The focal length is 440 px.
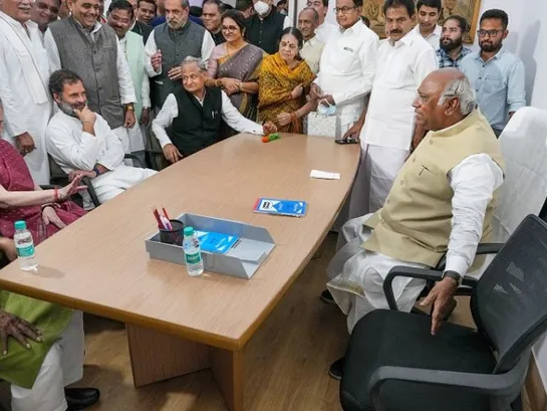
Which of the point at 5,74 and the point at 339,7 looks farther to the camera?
the point at 339,7

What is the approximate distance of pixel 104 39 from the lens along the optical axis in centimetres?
284

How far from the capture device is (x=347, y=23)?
2.91 meters

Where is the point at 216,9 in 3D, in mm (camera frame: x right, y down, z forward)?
(-470, -1609, 3600)

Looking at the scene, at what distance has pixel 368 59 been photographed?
288 centimetres

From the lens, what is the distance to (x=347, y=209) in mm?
3105

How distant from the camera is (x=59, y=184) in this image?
254cm

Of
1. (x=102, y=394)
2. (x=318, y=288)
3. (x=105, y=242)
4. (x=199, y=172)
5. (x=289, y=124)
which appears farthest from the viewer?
(x=289, y=124)

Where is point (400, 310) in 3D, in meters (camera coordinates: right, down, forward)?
(0.48, 0.39, 1.63)

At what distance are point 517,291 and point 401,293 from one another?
0.51 meters

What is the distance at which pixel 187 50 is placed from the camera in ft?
10.6

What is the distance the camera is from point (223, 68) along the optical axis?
10.6ft

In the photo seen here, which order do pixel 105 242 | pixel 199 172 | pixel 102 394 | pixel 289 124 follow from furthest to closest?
pixel 289 124
pixel 199 172
pixel 102 394
pixel 105 242

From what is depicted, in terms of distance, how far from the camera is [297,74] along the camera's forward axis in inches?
118

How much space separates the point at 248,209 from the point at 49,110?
167 cm

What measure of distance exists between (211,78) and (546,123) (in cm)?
222

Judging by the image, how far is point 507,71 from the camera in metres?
2.84

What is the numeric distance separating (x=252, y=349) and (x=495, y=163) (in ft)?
4.29

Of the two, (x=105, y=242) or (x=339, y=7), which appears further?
(x=339, y=7)

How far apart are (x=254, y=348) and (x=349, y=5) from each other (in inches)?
87.9

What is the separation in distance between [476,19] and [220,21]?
2.49 metres

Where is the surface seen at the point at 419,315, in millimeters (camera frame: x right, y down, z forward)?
(495, 372, 1481)

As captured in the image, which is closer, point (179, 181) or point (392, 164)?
point (179, 181)
